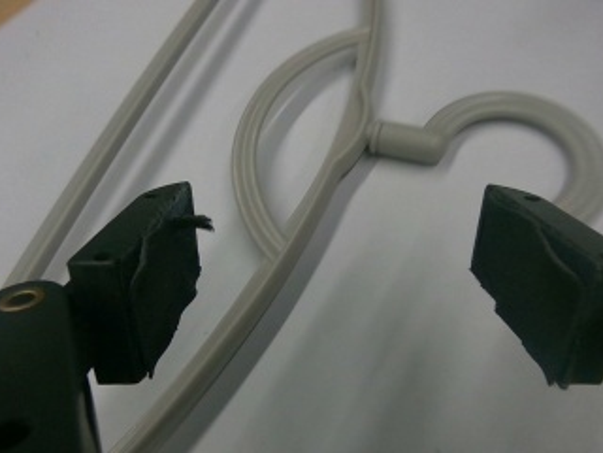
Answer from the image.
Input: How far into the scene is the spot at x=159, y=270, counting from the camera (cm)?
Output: 8.4 centimeters
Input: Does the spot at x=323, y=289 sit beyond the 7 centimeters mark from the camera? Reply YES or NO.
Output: YES
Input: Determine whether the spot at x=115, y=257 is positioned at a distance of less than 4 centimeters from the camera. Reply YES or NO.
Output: NO
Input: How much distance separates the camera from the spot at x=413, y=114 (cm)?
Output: 17.5 centimeters
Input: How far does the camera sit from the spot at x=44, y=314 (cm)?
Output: 6.8 centimeters
